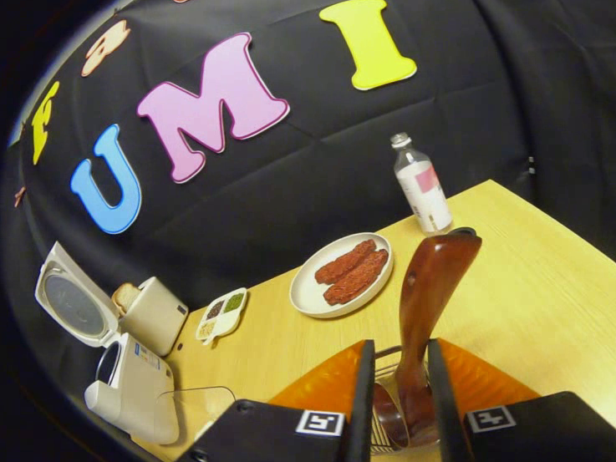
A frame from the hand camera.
**Is the bottle seen at (421, 185) further away from the camera than point (501, 174)?
Options: Yes | No**
No

**Is the wooden spoon seen at (428, 293) further back in the scene than the small divided tray seen at (221, 314)?
Options: Yes | No**
No

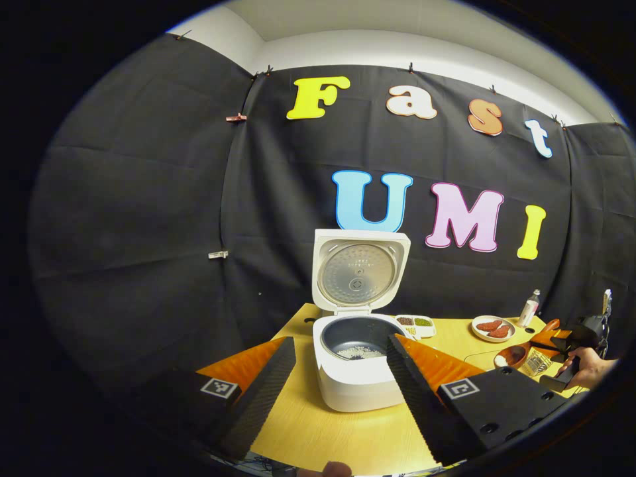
**Is the white rice cooker seen at (356, 383) further away from the camera than point (473, 161)?
Options: No | Yes**
No

**Is the little rice seen at (358, 352) further back in the scene than the divided seasoning dish seen at (416, 324)?
Options: No | Yes**
No

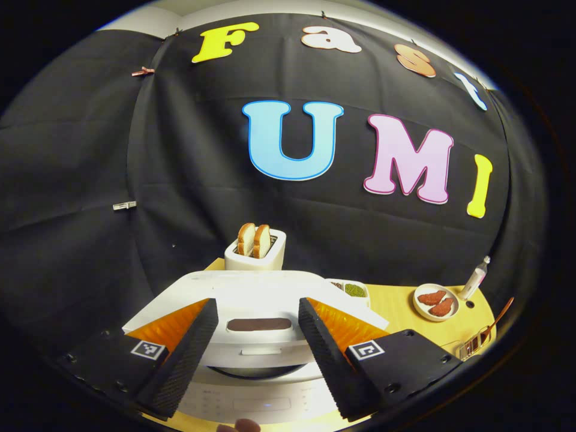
**Is the white toaster seen at (255, 263) further away from the camera than point (173, 143)?
Options: Yes | No**
No

